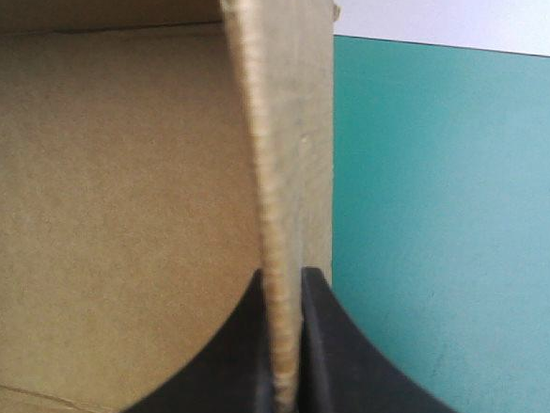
Pick the nearer of the spot at pixel column 472, row 141 and the spot at pixel column 189, row 53. The spot at pixel column 189, row 53
Depth of the spot at pixel column 312, row 313 from the viewer? 9.5cm
Figure out whether the spot at pixel column 346, row 316 or the spot at pixel column 178, row 182 is nearer the camera. The spot at pixel column 346, row 316
For my depth test, please say which of the spot at pixel column 303, row 273 and the spot at pixel column 151, row 56 is the farther object. The spot at pixel column 151, row 56
what is distance between the spot at pixel column 189, row 53 and the spot at pixel column 151, row 56 1.8cm
Say how far the spot at pixel column 312, row 313 is from the spot at pixel column 178, row 182. 13.4cm
